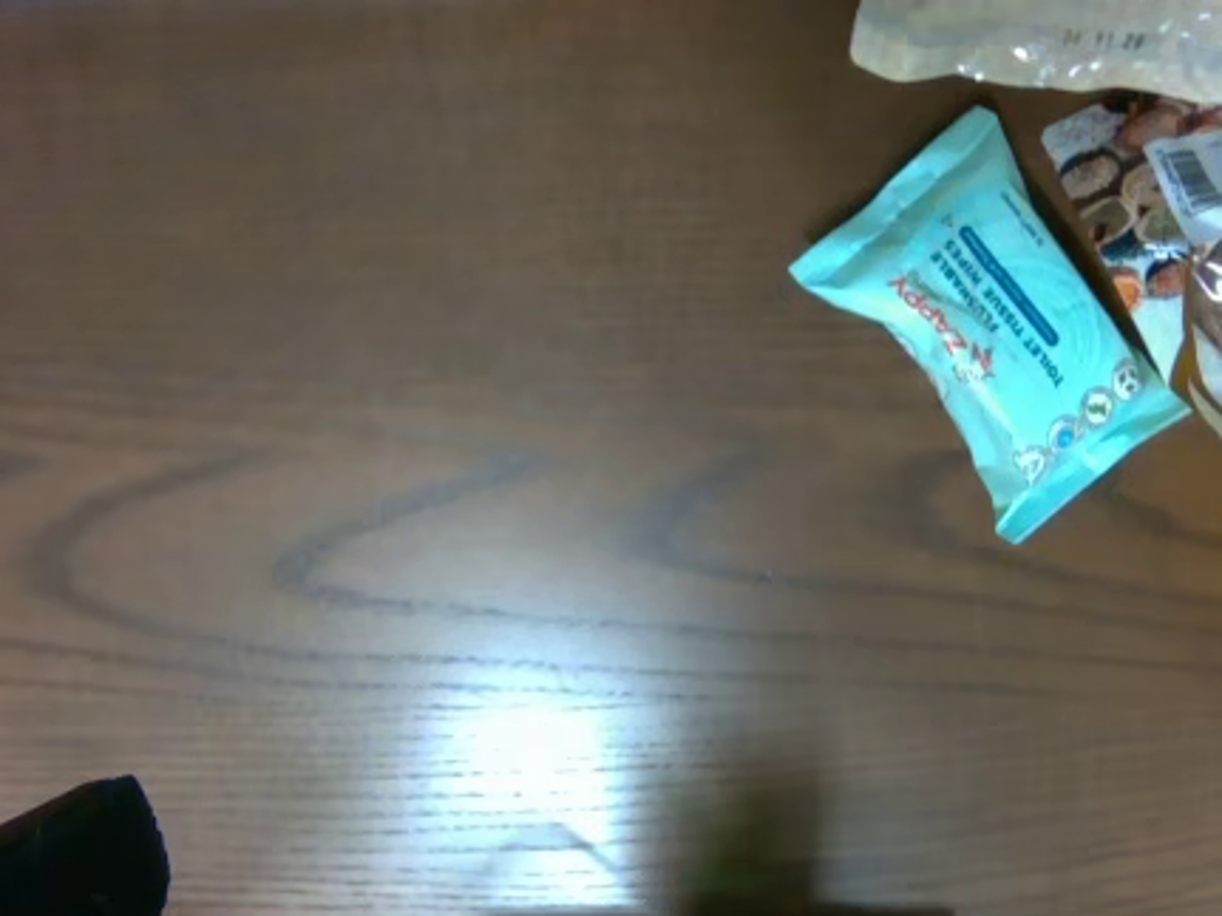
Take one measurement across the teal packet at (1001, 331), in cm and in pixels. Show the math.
Real span ≈ 12.4 cm
Edges: (885, 184), (1109, 466)
Span in the image = sqrt((1109 - 885)^2 + (466 - 184)^2) = 360 px
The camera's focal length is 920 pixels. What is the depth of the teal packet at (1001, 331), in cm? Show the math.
Depth = focal length * real span / span in the image = 920 * 12.4 / 360 = 31.7 cm
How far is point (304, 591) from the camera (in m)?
0.354
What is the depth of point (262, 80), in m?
0.326
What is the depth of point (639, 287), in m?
0.336
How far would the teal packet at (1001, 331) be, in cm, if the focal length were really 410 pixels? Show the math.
Depth = focal length * real span / span in the image = 410 * 12.4 / 360 = 14.1 cm
